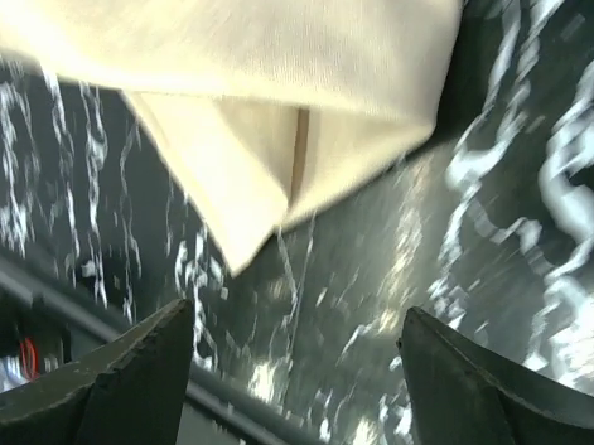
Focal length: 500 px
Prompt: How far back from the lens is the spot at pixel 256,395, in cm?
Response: 32.5 cm.

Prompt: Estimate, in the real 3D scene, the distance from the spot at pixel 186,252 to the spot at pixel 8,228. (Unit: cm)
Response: 27.0 cm.

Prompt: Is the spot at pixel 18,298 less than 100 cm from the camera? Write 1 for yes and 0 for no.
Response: 1

